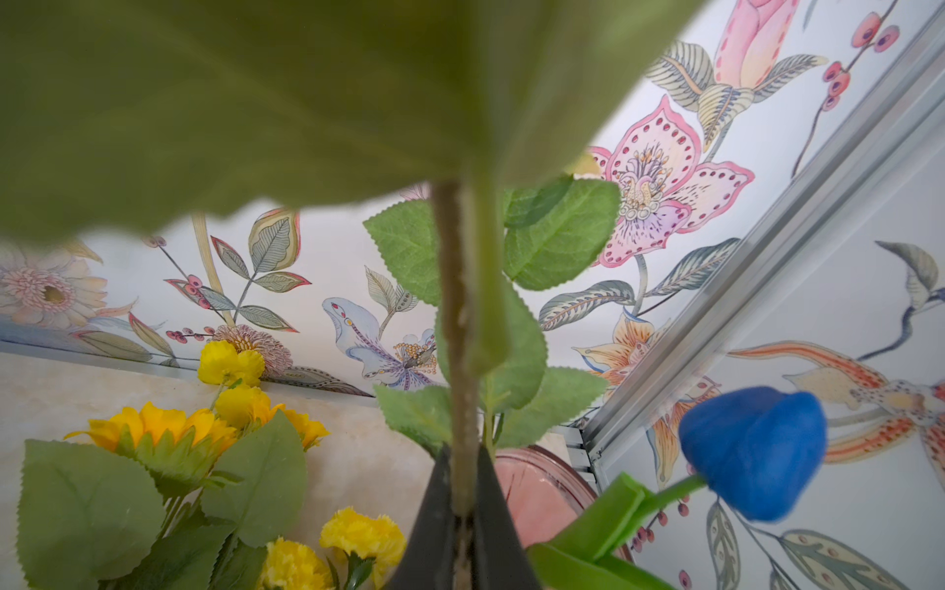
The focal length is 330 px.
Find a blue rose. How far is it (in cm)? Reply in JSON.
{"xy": [753, 437], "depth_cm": 10.7}
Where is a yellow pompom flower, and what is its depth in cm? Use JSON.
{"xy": [228, 365], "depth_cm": 36.5}
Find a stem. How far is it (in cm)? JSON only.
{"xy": [641, 263], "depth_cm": 32.9}
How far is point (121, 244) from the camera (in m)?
0.300
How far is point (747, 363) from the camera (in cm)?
32.7
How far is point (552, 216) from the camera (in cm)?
11.6
